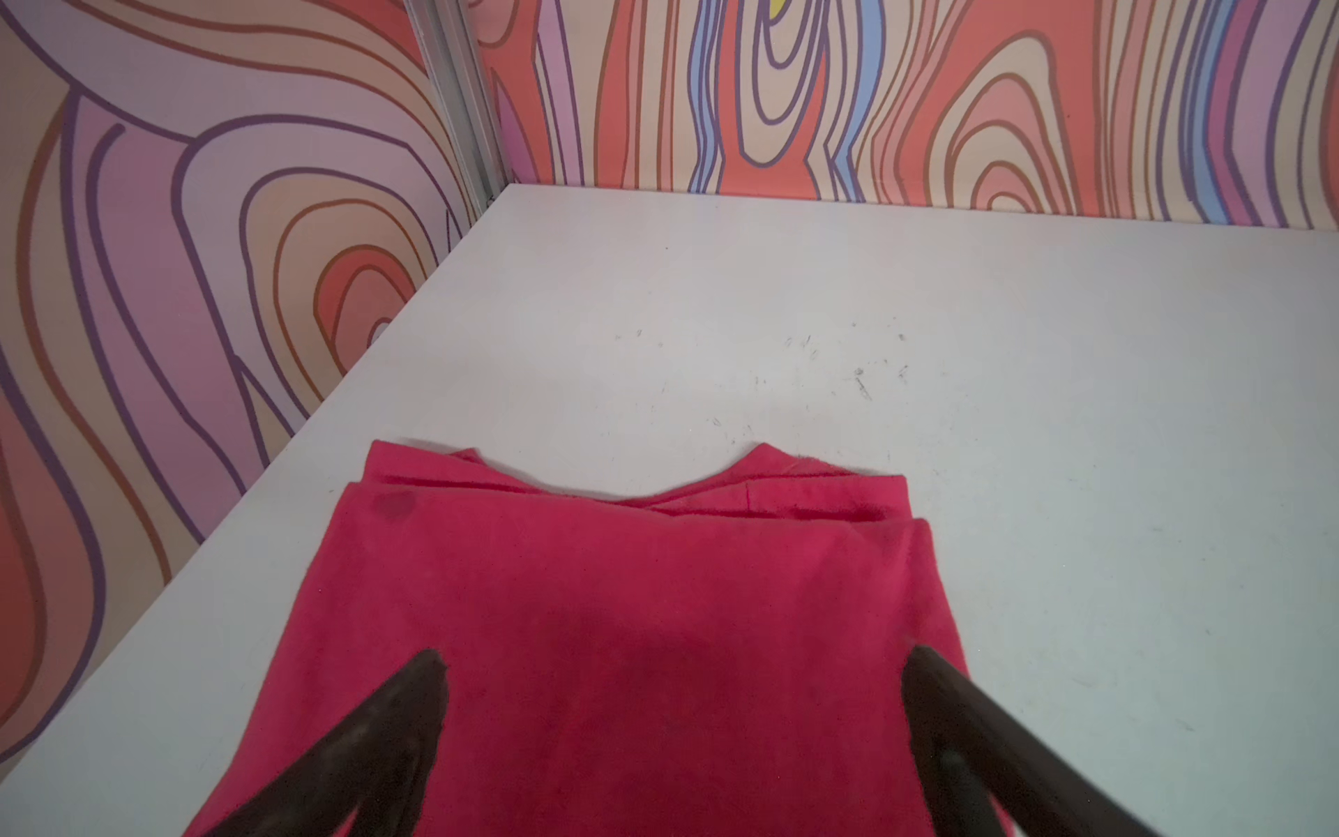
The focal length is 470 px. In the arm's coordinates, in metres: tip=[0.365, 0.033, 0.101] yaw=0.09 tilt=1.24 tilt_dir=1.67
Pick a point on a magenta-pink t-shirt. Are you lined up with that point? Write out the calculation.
Magenta-pink t-shirt: at (639, 581)
Spot straight below the gripper: (672, 772)
Offset right in the image: about -0.013 m
Offset up in the image: about 0.059 m
Image right, in the arm's axes = (cos(yaw), sin(yaw)) = (cos(0.09), sin(0.09)) = (0.996, 0.090)
Image up, in the arm's axes = (-sin(yaw), cos(yaw)) = (-0.090, 0.996)
Move = offset right * image right + offset up * image up = -0.013 * (0.996, 0.090) + 0.059 * (-0.090, 0.996) = (-0.018, 0.058) m
New position = tip + move = (0.365, 0.033) + (-0.018, 0.058) = (0.347, 0.091) m
Length of the move = sqrt((-0.018)^2 + 0.058^2) = 0.061 m
Lined up (within 0.02 m)? 0.061 >= 0.02, so no
